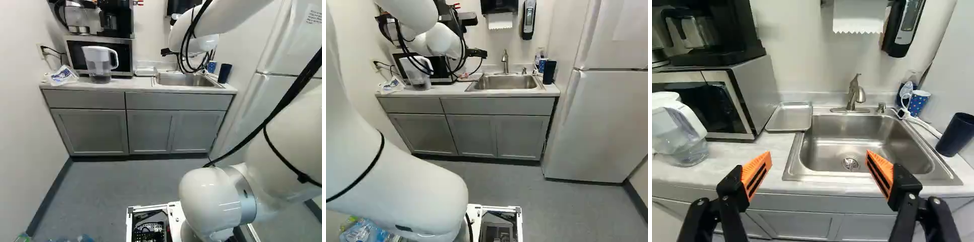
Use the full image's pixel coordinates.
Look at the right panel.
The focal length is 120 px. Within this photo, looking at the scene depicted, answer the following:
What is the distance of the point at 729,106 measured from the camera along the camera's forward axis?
43.9 cm

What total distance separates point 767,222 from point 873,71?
3.243 ft

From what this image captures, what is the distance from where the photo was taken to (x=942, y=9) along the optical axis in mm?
537

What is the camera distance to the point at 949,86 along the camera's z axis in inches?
21.23

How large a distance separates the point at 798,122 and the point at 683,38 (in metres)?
0.553

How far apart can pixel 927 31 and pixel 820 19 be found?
559 mm

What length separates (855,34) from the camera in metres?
0.632

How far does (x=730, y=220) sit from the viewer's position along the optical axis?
86 millimetres

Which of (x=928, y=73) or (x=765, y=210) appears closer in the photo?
(x=765, y=210)

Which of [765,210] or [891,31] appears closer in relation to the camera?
[765,210]

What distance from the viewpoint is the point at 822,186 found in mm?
401

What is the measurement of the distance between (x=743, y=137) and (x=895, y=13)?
0.886m

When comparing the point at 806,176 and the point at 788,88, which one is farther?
the point at 788,88

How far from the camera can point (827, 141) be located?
0.817m

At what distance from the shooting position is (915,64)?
69.7 centimetres

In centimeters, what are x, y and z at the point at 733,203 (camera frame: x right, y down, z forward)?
(-7.2, 6.5, 10.0)

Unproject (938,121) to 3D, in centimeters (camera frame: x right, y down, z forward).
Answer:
(60.2, -2.4, 58.7)
